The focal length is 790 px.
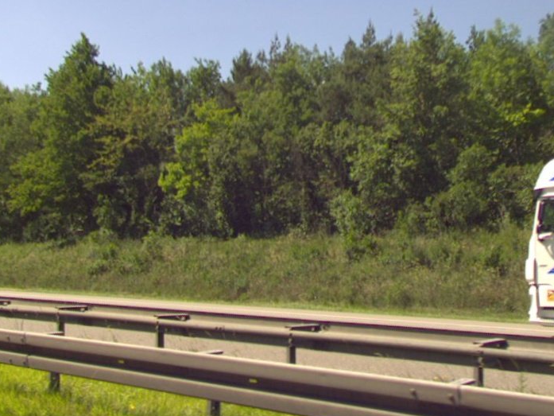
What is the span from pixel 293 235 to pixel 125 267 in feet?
30.6

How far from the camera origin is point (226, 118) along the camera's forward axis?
46.3 m

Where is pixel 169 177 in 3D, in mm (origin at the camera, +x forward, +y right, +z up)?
(44557, -6073, 1650)

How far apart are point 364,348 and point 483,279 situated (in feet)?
72.9

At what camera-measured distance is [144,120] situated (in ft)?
174

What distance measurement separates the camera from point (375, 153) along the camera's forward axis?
122ft

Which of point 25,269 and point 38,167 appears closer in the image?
point 25,269

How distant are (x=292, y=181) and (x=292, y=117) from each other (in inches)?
153

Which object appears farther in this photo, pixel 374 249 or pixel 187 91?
pixel 187 91

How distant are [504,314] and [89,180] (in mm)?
29501

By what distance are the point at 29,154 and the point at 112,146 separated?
34.2 feet

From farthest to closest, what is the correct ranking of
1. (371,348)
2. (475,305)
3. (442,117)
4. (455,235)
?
1. (442,117)
2. (455,235)
3. (475,305)
4. (371,348)

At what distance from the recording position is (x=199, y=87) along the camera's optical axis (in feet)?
192

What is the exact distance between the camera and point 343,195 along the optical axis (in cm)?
4093

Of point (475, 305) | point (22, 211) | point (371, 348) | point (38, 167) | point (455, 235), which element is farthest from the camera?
point (22, 211)

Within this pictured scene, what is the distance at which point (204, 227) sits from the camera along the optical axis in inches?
1816

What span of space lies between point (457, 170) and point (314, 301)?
863cm

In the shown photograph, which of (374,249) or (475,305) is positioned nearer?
(475,305)

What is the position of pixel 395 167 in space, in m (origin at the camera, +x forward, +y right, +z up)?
(36.63, 5.40, 1.79)

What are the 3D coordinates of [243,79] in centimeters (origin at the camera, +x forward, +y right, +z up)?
(5480, -234, 853)

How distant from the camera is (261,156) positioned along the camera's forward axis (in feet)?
145

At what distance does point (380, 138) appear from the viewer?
121 ft

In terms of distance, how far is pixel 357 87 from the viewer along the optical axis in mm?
41076
